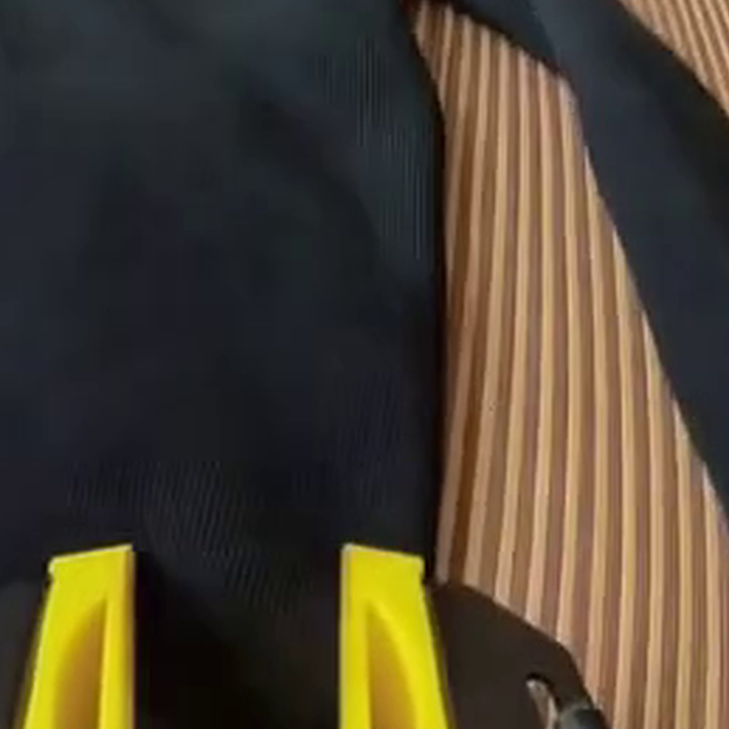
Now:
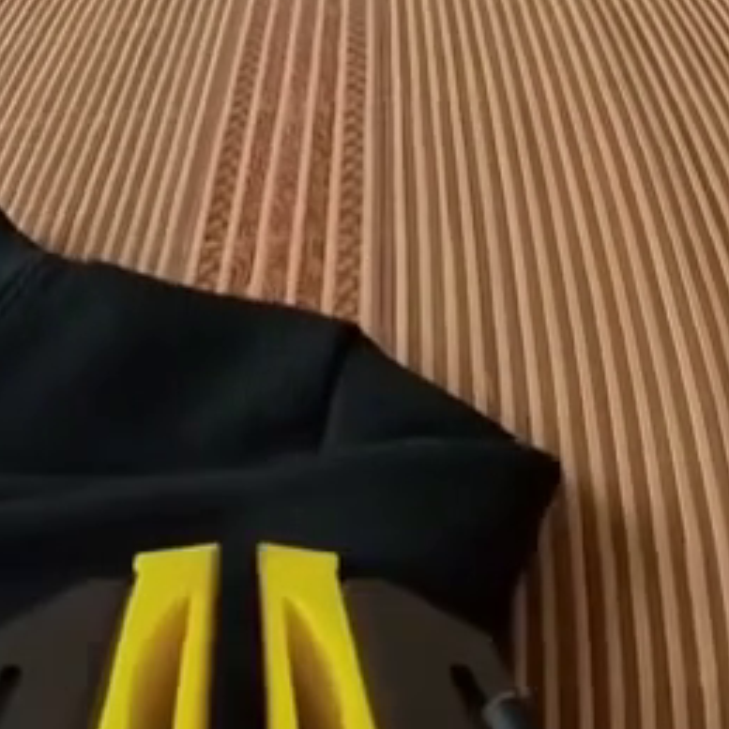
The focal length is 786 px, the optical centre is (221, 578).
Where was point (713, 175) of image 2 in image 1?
out of view
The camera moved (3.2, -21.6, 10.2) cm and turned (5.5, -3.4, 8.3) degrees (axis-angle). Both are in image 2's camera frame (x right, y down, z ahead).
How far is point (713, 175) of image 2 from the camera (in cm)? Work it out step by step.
In image 1: out of view, so can't triangulate
Depth ≈ 24.8 cm
